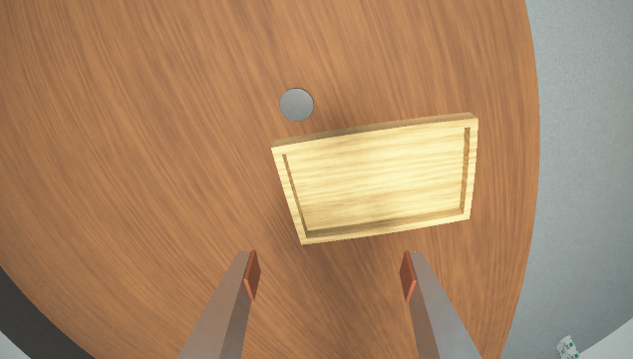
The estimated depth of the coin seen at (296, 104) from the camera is 16 centimetres.
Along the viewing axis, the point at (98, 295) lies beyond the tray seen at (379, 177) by 13 centimetres.
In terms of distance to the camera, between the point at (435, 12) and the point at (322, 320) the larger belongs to the point at (322, 320).
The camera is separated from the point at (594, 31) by 54 centimetres.
